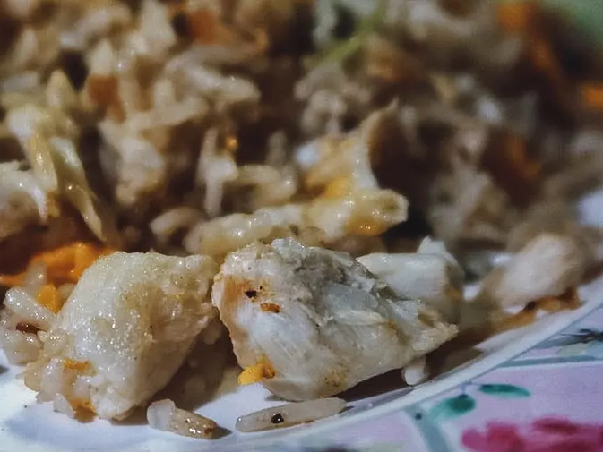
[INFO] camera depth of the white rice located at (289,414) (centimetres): 10
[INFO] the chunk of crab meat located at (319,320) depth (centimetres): 10
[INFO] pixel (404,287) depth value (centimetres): 11
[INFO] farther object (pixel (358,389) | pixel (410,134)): pixel (410,134)
